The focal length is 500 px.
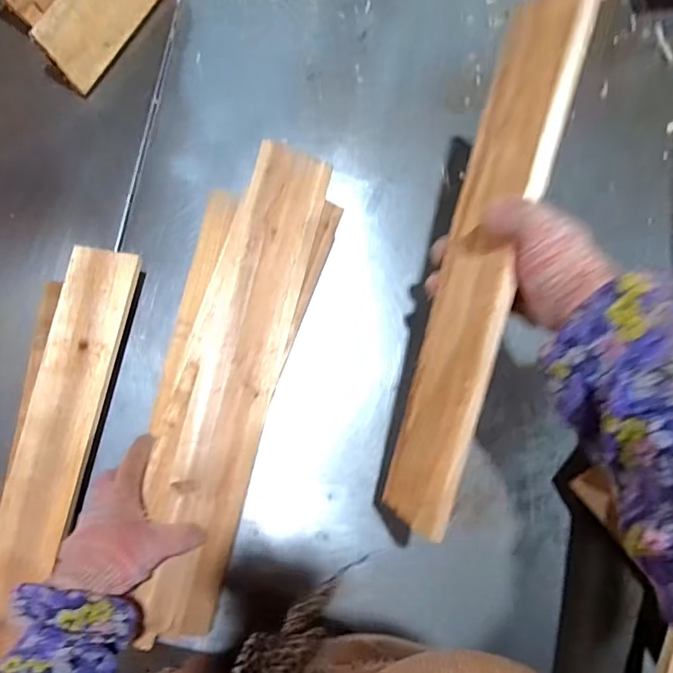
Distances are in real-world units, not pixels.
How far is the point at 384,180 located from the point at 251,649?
0.540 m

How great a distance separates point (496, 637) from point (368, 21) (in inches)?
28.65

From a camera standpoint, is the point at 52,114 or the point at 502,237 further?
the point at 52,114

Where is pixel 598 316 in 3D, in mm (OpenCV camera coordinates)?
(178, -8, 399)

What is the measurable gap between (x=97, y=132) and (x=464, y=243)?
460mm

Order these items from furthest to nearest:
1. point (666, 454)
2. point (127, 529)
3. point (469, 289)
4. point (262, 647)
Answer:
point (469, 289) → point (127, 529) → point (666, 454) → point (262, 647)

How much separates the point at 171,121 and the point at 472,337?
1.431 feet

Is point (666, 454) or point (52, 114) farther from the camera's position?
point (52, 114)

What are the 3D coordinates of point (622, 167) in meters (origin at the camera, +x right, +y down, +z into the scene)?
(0.322, -0.186, 0.696)

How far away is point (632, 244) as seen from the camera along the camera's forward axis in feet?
2.236

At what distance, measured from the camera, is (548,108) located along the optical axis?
0.450m

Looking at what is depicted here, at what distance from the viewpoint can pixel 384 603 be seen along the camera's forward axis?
0.545 metres

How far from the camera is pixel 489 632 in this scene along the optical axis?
21.28 inches

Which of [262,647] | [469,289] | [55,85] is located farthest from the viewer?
[55,85]

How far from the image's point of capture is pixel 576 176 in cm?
69.7

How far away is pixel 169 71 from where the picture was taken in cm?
63.6

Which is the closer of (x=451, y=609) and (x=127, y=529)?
(x=127, y=529)

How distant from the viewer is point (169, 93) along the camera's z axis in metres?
0.628

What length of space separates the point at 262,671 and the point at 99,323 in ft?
1.325

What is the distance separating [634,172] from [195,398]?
0.578 metres

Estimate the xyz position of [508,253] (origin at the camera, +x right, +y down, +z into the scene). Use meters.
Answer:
(0.130, -0.060, 0.449)

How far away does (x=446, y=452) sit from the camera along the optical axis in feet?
1.504

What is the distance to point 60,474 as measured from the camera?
1.592ft
